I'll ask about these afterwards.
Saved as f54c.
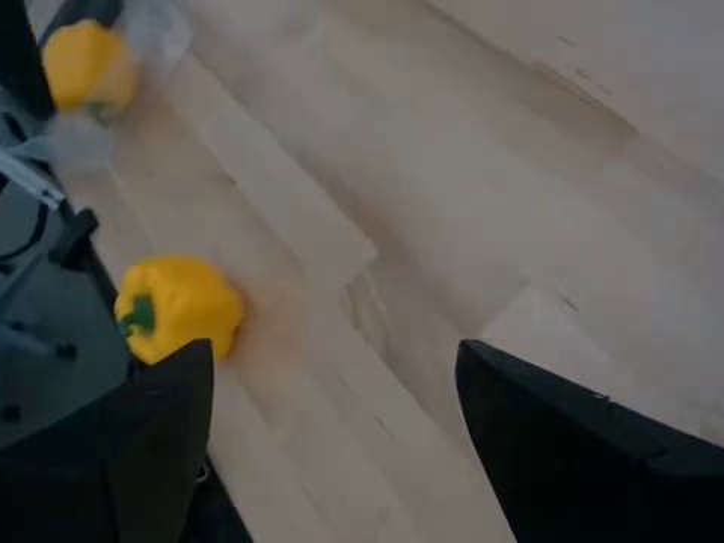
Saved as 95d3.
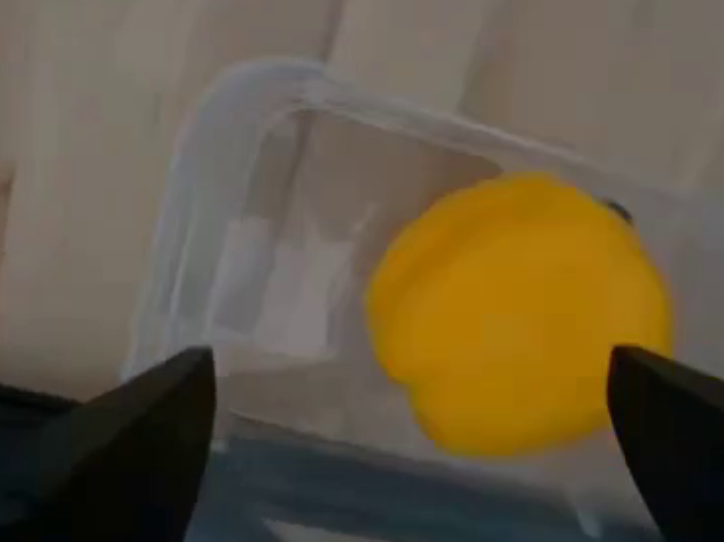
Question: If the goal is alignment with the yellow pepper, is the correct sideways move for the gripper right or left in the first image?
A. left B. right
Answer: A.

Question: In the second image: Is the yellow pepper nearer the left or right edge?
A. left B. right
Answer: B.

